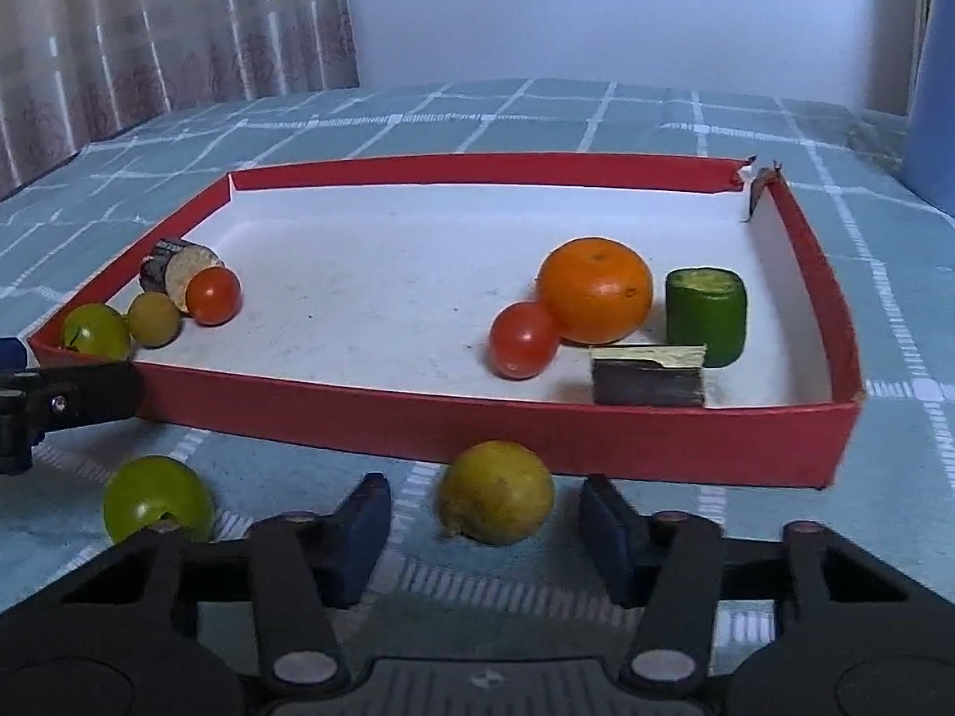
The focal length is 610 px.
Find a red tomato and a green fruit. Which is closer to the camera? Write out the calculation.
Red tomato: pixel (526, 337), depth ≈ 20.9 cm
Green fruit: pixel (154, 488), depth ≈ 15.4 cm
Comparison: 15.4 < 20.9
Answer: green fruit
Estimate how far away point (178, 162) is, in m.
0.52
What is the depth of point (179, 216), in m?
0.31
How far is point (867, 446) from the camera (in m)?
0.18
